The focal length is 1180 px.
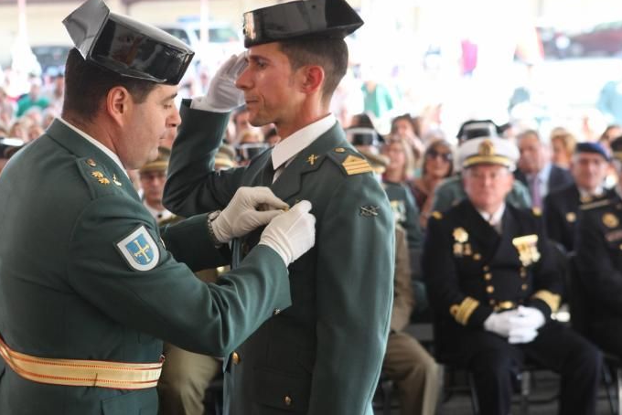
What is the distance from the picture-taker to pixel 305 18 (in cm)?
240

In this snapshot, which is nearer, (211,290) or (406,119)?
(211,290)

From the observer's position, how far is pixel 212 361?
4.78 metres

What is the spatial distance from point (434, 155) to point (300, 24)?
5.20 m

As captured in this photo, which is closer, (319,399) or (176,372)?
(319,399)

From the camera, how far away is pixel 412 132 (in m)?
9.61

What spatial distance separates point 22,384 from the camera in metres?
2.13

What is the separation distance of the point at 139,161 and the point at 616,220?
3717 millimetres

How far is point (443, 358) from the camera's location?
16.9 feet

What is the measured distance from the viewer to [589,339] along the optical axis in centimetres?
539

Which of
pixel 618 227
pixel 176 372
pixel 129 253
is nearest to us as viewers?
pixel 129 253

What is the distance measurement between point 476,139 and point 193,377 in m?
1.81

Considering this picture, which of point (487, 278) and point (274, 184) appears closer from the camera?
point (274, 184)

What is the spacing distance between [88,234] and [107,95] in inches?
11.1

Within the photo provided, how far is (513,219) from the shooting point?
5.34 m

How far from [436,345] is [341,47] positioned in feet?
9.64

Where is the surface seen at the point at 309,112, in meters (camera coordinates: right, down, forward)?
(0.00, -0.20, 2.48)

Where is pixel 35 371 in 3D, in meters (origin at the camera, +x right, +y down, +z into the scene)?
(-0.50, 0.29, 2.11)

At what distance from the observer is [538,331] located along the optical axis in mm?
5133

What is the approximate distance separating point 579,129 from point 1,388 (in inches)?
340

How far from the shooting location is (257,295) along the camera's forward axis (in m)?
2.13

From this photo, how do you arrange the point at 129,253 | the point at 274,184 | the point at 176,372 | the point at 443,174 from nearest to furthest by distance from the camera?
the point at 129,253
the point at 274,184
the point at 176,372
the point at 443,174

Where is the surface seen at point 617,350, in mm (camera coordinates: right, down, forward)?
(1345, 628, 5191)
